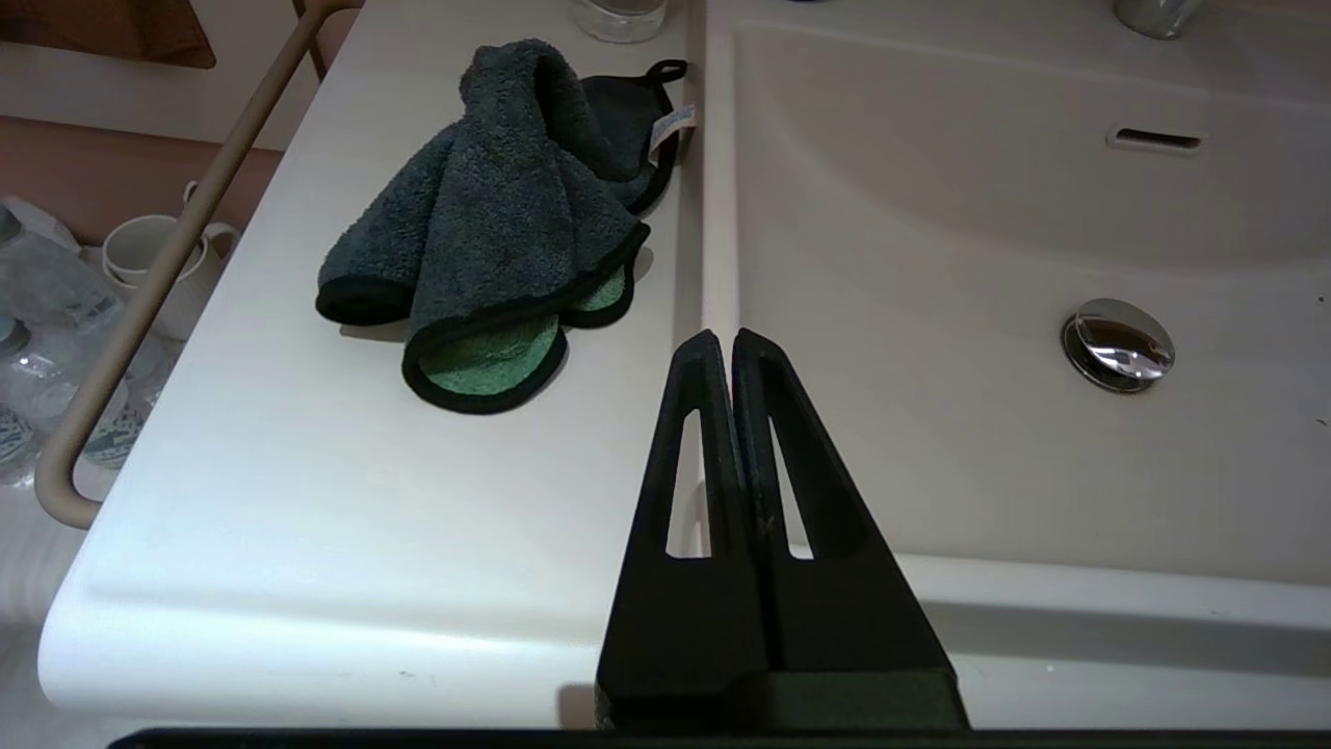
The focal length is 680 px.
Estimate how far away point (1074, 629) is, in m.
0.241
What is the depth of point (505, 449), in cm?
30.5
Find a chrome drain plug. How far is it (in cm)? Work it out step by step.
Position in the image: (1116, 339)
Edges: (1080, 308), (1153, 381)
Apparent span = √((1153 − 1080)² + (381 − 308)²) = 103 px
Real span ≈ 6.3 cm
Distance = focal length × real span / apparent span = 680 × 6.3 / 103 = 41.6 cm
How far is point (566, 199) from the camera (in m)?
0.319
